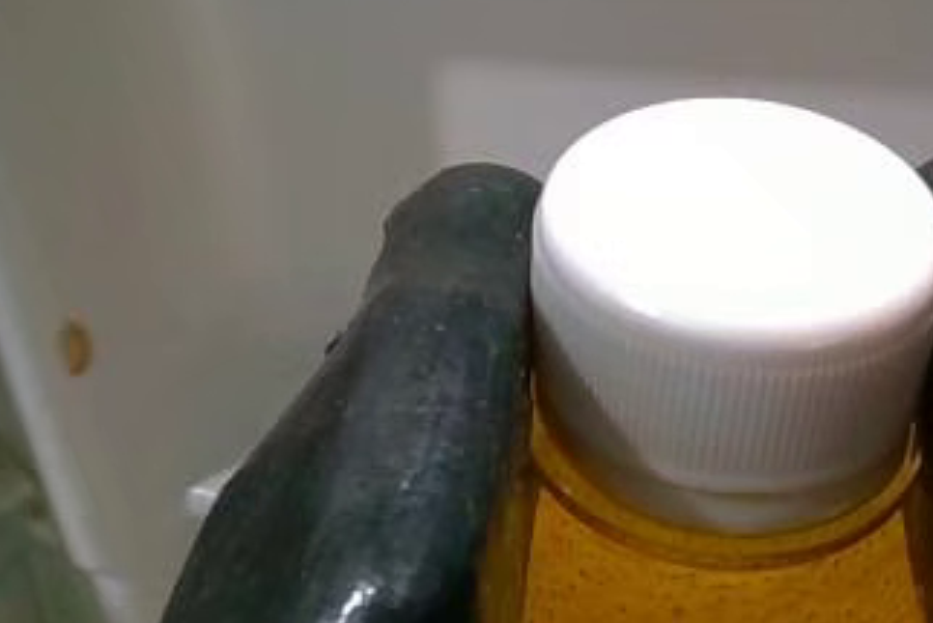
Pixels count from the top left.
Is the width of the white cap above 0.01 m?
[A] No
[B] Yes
B
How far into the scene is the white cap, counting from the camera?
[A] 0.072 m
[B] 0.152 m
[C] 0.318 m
A
